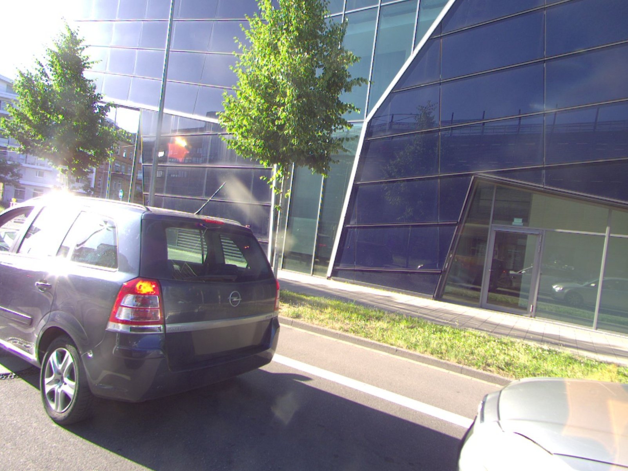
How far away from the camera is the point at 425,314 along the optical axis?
8.79 metres

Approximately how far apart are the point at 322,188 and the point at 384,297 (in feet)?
15.2

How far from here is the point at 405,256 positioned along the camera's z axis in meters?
11.7

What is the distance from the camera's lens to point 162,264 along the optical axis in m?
2.76

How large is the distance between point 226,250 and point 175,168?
52.6ft

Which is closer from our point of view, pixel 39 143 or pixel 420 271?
pixel 420 271

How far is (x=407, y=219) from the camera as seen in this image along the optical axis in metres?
11.7

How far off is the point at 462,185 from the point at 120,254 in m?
9.94

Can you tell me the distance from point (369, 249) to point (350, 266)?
3.02 feet

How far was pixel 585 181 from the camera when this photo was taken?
30.5 feet

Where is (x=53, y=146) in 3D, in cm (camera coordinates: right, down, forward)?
(-845, -275, 1297)

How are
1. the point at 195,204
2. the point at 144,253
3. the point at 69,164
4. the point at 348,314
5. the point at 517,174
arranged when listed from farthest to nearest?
1. the point at 195,204
2. the point at 69,164
3. the point at 517,174
4. the point at 348,314
5. the point at 144,253

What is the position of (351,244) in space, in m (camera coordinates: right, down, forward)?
(1.23, 0.29, 12.71)

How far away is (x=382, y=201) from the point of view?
12179 millimetres

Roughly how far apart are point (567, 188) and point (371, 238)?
548 cm

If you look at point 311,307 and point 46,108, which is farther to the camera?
point 46,108

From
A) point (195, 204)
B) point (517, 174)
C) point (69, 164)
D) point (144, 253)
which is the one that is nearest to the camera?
point (144, 253)

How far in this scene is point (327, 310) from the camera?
7968 mm

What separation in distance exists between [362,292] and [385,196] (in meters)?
3.08

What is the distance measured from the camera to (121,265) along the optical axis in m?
2.72

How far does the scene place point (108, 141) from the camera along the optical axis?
48.5ft

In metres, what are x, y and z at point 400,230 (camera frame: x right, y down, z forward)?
(2.68, -0.14, 11.81)

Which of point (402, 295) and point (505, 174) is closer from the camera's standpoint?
point (505, 174)
